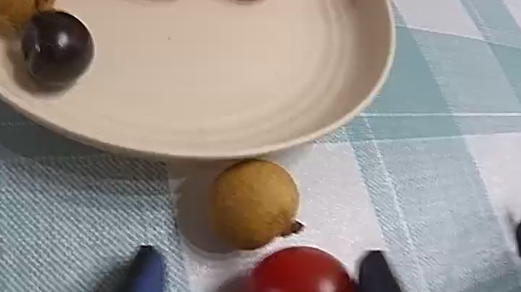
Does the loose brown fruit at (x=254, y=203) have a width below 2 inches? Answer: Yep
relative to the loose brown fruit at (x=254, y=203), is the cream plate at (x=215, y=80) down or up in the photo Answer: up
